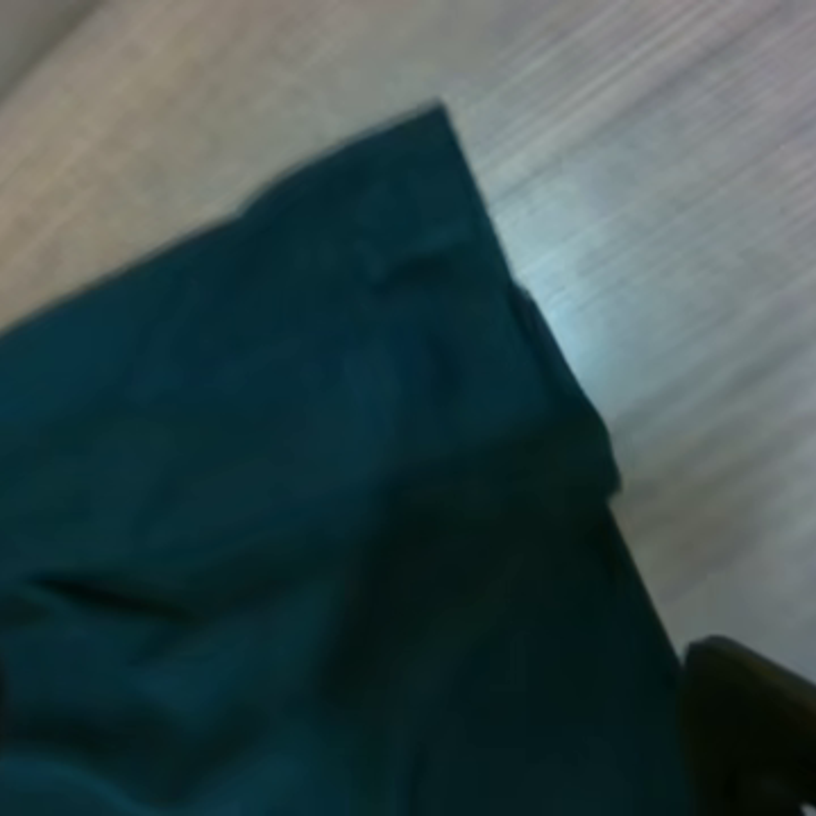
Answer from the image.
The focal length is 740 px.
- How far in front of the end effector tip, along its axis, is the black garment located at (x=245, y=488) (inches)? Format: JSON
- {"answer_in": 6.8}
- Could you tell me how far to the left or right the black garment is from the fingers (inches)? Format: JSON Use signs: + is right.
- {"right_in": -1.4}
